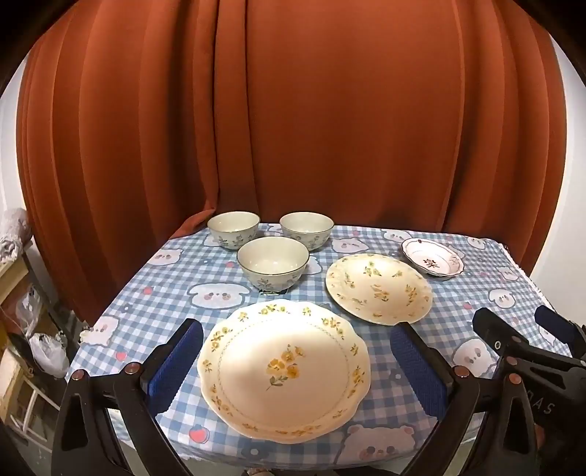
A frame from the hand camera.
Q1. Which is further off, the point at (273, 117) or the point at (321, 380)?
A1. the point at (273, 117)

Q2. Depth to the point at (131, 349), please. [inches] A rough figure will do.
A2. roughly 11 in

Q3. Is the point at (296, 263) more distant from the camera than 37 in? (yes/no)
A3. no

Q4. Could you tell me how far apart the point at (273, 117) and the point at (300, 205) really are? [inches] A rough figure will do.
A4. roughly 10 in

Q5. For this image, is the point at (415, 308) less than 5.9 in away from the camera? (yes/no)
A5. no

